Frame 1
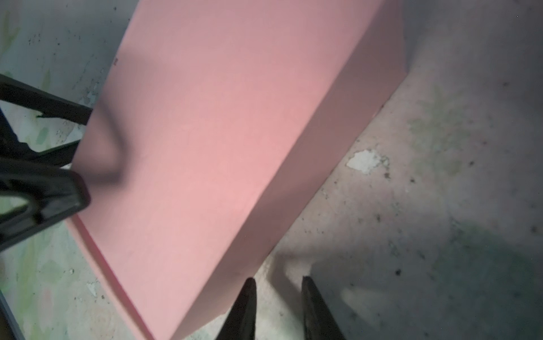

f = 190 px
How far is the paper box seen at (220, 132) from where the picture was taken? 71 mm
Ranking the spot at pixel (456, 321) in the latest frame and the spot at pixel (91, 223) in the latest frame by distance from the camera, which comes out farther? the spot at pixel (91, 223) in the latest frame
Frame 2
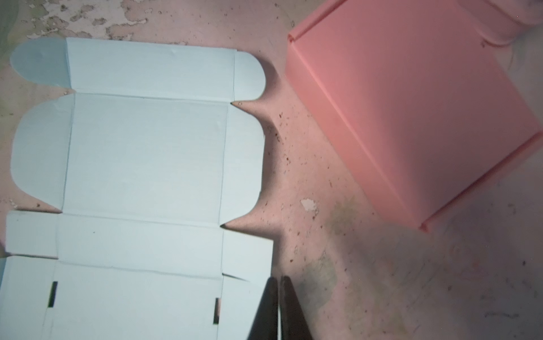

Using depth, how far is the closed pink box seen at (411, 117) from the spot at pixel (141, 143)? 213 mm
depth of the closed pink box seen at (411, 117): 126 mm
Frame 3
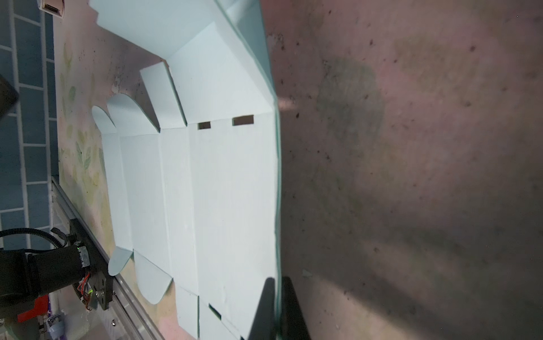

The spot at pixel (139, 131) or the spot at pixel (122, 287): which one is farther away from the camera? the spot at pixel (122, 287)
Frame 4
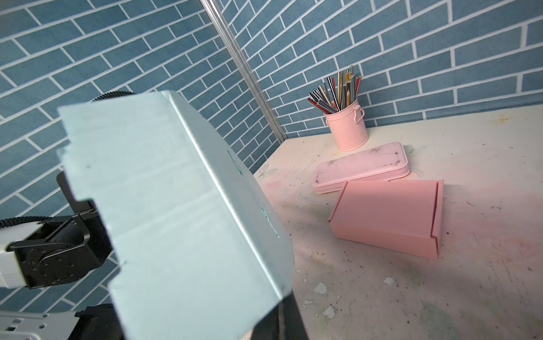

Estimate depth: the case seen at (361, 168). 427 mm
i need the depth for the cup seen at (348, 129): 519 mm
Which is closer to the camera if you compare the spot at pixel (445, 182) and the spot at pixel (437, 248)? the spot at pixel (437, 248)
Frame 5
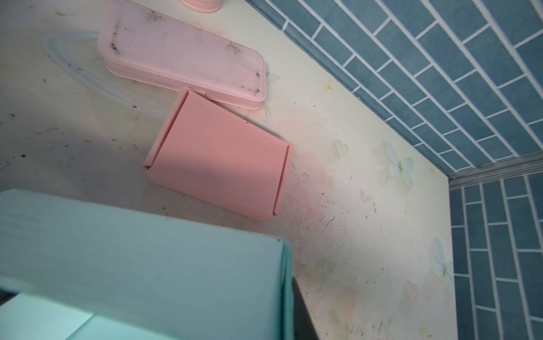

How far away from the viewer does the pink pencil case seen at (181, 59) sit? 250 mm
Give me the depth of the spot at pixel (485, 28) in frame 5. 320 mm
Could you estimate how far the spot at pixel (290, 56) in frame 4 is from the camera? 650 mm
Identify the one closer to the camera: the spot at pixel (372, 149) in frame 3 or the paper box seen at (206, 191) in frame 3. the spot at pixel (372, 149) in frame 3
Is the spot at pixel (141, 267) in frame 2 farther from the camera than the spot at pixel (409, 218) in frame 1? yes
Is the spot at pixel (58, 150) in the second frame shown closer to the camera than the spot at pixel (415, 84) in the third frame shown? no
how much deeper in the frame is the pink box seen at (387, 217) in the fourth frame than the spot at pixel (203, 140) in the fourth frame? 204 mm
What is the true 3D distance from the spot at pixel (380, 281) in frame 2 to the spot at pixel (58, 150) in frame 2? 306 mm
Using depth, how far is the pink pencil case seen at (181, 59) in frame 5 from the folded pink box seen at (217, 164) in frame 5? 145 mm
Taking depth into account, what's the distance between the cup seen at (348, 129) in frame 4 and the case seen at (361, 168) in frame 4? 137 mm
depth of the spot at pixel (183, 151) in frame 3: 157 mm
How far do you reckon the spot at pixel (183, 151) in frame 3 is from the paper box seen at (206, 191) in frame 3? 40 mm
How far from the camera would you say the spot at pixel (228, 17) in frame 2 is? 170 mm
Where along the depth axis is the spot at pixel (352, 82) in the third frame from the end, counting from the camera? 98 mm
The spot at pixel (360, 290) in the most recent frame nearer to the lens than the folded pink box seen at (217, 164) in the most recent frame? no
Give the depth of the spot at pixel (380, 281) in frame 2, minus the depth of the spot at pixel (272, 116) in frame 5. -165 mm
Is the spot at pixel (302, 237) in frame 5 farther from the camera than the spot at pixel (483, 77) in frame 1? yes
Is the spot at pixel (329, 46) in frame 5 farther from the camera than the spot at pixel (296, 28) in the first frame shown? yes
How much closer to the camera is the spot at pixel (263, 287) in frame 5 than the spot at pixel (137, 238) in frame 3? 166 mm
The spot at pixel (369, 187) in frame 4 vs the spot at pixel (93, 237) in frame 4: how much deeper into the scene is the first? 115 mm
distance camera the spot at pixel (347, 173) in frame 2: 168 mm
